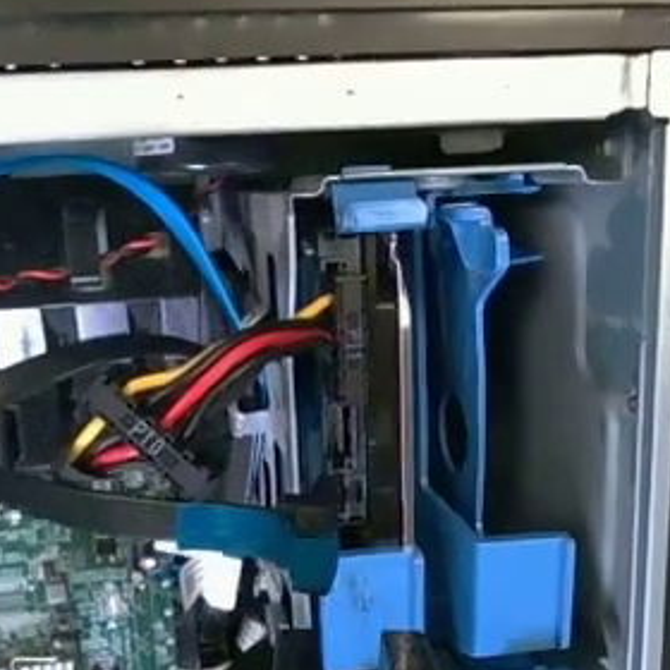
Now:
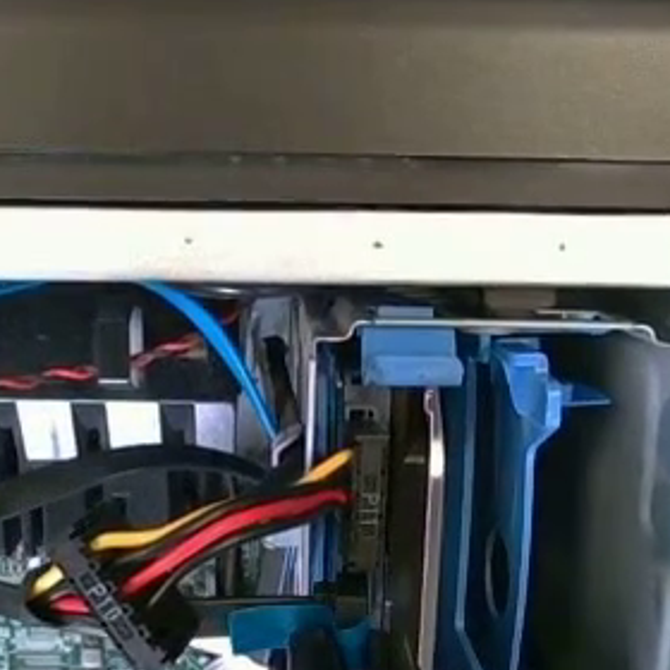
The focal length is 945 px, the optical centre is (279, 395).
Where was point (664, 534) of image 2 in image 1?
[600, 370]
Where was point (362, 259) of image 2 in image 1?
[335, 108]
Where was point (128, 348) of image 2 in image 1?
[96, 247]
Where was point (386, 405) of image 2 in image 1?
[356, 256]
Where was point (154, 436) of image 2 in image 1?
[123, 329]
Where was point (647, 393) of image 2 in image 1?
[573, 248]
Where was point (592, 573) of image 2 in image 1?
[534, 426]
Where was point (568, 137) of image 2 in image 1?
out of view
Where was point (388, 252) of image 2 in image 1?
[359, 99]
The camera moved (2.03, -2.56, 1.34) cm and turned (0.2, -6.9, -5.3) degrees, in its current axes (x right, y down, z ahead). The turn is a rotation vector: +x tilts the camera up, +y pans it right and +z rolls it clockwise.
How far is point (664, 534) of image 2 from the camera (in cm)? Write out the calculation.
In image 1: (600, 370)
Lens distortion: small
Without the rotation = (600, 370) rotated by (-0.2, 6.9, 5.3) degrees = (734, 409)
Shift in y = 409 - 534 = -125 px
Pixels from centre = 409 - 395 = 14 px
Depth = (focal length × move down - pixels from centre × move ahead) / shift = (945 × (-2.56) - 14 × 1.34) / (-125) = (-2419.2 - 18.76) / (-125) = -2437.96 / (-125) = 19.5 cm
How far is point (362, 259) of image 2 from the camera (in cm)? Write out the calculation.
In image 1: (335, 108)
Lens distortion: small
Without the rotation = (335, 108) rotated by (-0.2, 6.9, 5.3) degrees = (477, 119)
Shift in y = 119 - 259 = -140 px
Pixels from centre = 119 - 395 = -276 px
Depth = (focal length × move down - pixels from centre × move ahead) / shift = (945 × (-2.56) - (-276) × 1.34) / (-140) = (-2419.2 - (-369.84)) / (-140) = -2049.36 / (-140) = 14.6 cm
